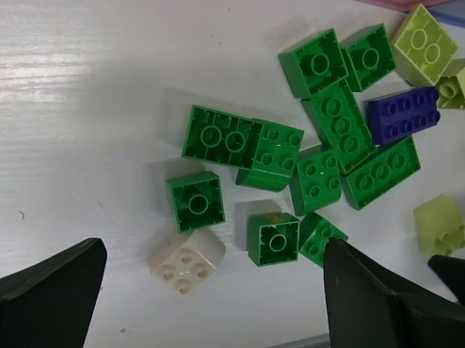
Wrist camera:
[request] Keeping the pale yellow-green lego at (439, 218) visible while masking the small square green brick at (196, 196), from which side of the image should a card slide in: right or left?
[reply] left
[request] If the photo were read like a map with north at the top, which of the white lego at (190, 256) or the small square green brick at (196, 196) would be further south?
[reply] the white lego
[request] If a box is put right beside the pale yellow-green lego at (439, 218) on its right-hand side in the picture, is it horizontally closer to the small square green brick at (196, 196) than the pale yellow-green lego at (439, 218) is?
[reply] no
